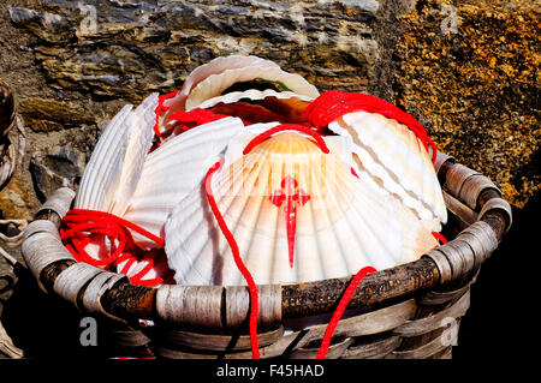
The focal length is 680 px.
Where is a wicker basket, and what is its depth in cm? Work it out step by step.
Pixel: (225, 311)
Edge pixels: (45, 289), (474, 279)
Apparent span = √((474 − 45)² + (289 − 279)²) = 429 px
Real span ≈ 18.1 cm
Distance = focal length × real span ÷ apparent span = 680 × 18.1 ÷ 429 = 28.7 cm
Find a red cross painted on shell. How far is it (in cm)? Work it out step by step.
Pixel: (290, 208)
Edge pixels: (289, 175), (291, 267)
Apparent span = √((291 − 289)² + (267 − 175)²) = 92 px
Real span ≈ 4.2 cm
Distance = focal length × real span ÷ apparent span = 680 × 4.2 ÷ 92 = 31.0 cm
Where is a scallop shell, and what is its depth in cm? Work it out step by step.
Pixel: (319, 220)
Edge pixels: (167, 222), (422, 222)
Apparent span = 422 − 167 = 255 px
Real span ≈ 11.9 cm
Distance = focal length × real span ÷ apparent span = 680 × 11.9 ÷ 255 = 31.7 cm
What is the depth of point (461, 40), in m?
0.43
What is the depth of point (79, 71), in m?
0.43
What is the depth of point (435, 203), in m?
0.36
